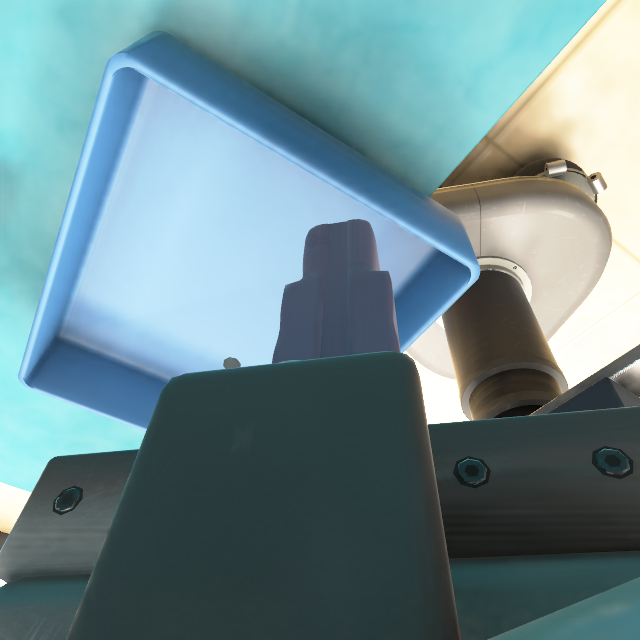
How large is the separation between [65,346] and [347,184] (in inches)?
10.14

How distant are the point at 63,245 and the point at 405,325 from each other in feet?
0.645

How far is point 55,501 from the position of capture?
7.6 cm

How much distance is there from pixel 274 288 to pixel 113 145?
12.8cm

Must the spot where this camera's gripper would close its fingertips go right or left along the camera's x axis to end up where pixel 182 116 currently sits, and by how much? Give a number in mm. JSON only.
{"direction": "left", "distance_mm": 81}

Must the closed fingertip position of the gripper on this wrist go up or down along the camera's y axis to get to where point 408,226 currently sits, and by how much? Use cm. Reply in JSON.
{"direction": "up", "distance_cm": 2.6}

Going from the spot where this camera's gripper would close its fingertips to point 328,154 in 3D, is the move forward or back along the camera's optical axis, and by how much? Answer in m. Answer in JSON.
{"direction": "forward", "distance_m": 0.084}

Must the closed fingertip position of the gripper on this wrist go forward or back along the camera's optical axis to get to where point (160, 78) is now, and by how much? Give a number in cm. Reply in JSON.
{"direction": "forward", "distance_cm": 4.4}

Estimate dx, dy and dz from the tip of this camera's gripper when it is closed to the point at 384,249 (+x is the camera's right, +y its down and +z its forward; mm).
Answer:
(32, -25, 150)

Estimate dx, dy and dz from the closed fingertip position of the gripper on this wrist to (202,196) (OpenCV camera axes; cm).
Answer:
(-7.8, -5.4, 13.2)

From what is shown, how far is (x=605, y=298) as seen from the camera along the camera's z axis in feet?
4.197

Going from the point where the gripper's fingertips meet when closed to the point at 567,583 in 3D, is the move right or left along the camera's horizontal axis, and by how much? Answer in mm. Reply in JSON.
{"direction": "right", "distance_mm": 19}

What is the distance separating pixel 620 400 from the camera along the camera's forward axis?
1.030ft

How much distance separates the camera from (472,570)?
0.057 meters

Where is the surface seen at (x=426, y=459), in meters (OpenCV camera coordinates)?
(0.010, 0.013, 0.046)

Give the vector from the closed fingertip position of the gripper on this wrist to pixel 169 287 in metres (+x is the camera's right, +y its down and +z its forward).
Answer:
(-0.111, -0.003, 0.176)

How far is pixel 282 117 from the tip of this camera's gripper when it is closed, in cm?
11.9

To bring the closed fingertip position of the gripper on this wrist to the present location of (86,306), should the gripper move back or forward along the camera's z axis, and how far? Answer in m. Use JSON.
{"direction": "forward", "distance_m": 0.191}

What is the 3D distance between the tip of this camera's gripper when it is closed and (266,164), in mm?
141

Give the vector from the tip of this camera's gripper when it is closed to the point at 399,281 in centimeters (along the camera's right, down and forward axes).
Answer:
(4.4, -0.6, 16.5)
